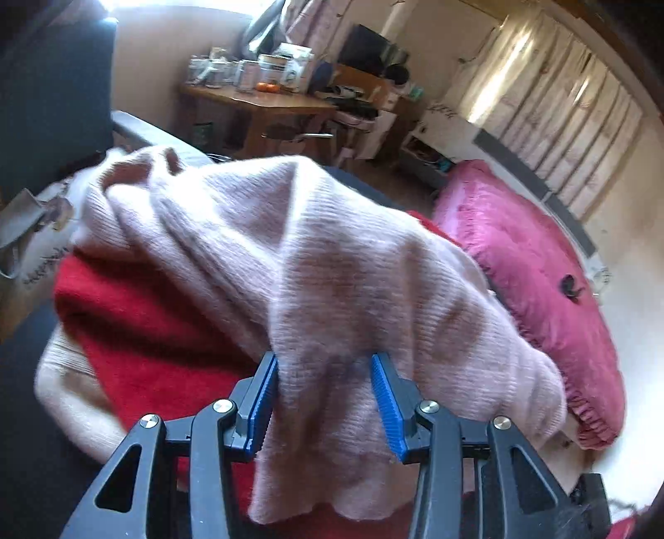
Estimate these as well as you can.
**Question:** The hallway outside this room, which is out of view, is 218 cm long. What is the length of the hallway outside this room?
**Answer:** The hallway outside this room is 218 cm long.

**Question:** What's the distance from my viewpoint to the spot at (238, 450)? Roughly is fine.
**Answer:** From the lens, the spot at (238, 450) is about 64 mm away.

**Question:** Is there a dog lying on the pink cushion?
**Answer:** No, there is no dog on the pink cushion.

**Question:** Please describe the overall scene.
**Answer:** A gripper with two dark fingers is positioned over a pile of pale pink and red knitted fabric resting on a dark surface. Behind it are a bright pink cushion and a wooden table holding jars and other small items. Light enters the room through curtained windows.

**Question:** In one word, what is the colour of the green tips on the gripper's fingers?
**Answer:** Blue

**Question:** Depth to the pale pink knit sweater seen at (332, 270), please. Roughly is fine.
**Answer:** The z-distance from the camera to the pale pink knit sweater seen at (332, 270) is 108 mm.

